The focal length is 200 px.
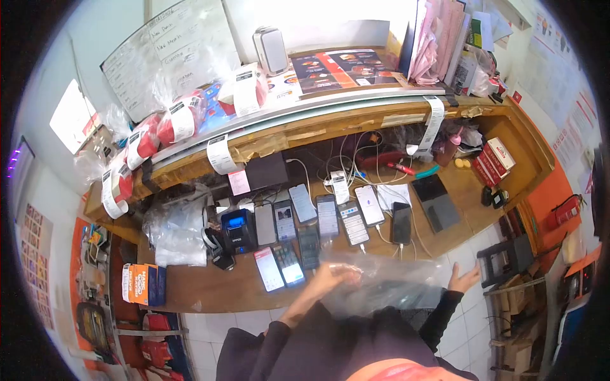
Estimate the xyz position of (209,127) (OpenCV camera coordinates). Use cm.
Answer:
(-28.3, -17.9, 46.6)

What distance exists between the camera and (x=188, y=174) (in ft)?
1.45

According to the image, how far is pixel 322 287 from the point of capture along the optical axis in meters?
0.36

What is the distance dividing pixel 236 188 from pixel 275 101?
0.41m

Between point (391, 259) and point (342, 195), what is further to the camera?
point (342, 195)

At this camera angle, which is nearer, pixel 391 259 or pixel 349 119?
pixel 349 119

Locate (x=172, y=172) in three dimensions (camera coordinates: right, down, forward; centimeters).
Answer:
(-36.6, -5.0, 41.8)

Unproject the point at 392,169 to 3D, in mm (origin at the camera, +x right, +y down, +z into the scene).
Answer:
(365, -100, 816)

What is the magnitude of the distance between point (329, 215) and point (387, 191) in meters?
0.27

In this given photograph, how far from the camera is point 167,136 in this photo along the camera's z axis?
400 mm

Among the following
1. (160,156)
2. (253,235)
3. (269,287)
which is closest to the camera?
(160,156)

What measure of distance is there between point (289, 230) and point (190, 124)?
1.649 feet

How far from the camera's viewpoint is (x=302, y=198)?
777 mm

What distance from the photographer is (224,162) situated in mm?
434

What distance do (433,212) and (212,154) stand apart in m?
0.82

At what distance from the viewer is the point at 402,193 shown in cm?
75.2

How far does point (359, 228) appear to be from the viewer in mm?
691

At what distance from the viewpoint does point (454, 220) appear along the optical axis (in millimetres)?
663

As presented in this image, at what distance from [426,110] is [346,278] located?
1.617 feet

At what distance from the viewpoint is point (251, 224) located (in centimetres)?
71.9

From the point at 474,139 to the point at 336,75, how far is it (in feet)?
2.43

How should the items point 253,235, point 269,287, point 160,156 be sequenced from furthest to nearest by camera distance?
point 253,235 > point 269,287 > point 160,156

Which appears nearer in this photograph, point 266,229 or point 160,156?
point 160,156
